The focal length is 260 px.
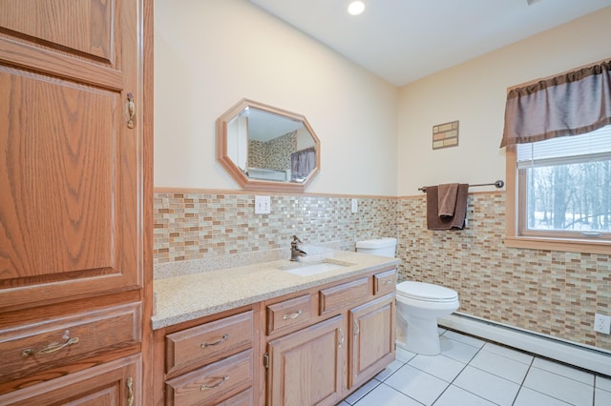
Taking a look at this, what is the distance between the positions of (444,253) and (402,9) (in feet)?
7.02

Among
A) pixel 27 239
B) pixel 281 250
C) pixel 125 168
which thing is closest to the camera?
pixel 27 239

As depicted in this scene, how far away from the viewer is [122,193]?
812 millimetres

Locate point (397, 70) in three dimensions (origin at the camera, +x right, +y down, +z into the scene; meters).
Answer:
(0.93, -1.35, 2.64)

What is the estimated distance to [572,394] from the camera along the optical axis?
1645 millimetres

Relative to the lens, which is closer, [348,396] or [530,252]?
[348,396]

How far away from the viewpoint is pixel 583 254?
190 centimetres

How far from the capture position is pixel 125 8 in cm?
81

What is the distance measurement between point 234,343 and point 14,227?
78 centimetres

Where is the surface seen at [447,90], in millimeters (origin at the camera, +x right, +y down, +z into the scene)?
(1425, -1137, 2625)

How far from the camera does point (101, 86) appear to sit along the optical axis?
0.79 meters

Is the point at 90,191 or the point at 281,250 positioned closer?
the point at 90,191

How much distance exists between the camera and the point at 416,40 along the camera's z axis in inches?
85.5

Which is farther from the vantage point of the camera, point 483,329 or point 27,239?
point 483,329

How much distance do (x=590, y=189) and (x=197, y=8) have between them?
2.98 meters

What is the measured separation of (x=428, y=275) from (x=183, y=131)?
2591mm

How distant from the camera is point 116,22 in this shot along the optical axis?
31.6 inches

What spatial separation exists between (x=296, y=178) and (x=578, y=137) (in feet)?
7.08

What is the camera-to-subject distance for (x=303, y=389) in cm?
129

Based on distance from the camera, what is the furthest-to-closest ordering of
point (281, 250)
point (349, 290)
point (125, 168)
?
point (281, 250), point (349, 290), point (125, 168)

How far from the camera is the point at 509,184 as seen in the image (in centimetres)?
223

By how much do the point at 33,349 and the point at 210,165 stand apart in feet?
3.54

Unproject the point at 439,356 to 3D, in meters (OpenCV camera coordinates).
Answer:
(1.07, 1.23, 2.08)
